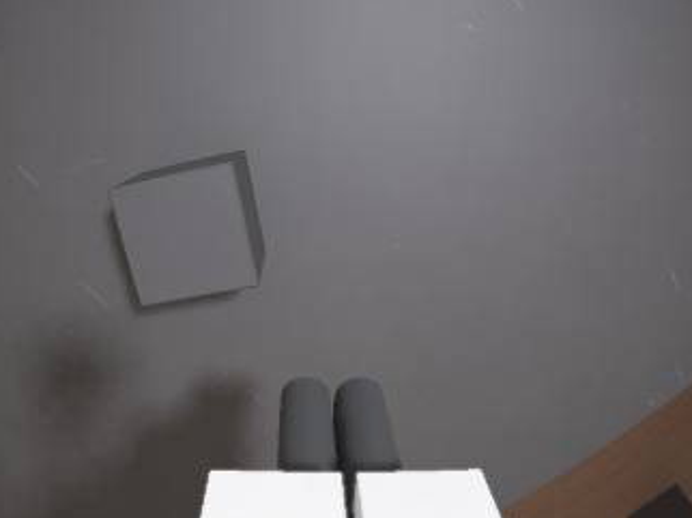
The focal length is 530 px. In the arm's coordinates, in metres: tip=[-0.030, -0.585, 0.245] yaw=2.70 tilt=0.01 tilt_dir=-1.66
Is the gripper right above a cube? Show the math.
Cube: pixel (190, 228)
Spot straight below the gripper: (315, 249)
Error right in the picture ≈ -0.053 m
Error up in the picture ≈ 0.024 m
Picture right, in the arm's axes = (cos(yaw), sin(yaw)) = (cos(2.70), sin(2.70)) = (-0.904, 0.427)
Picture up, in the arm's axes = (-sin(yaw), cos(yaw)) = (-0.427, -0.904)
Move = error right × picture right + error up × picture up = -0.053 × (-0.904, 0.427) + 0.024 × (-0.427, -0.904) = (0.038, -0.044) m
New position = tip + move = (-0.030, -0.585) + (0.038, -0.044) = (0.008, -0.629) m
Distance to move = √(0.038² + (-0.044)²) = 0.058 m
Lined up (within 0.02 m)? 0.058 ≥ 0.02, so no
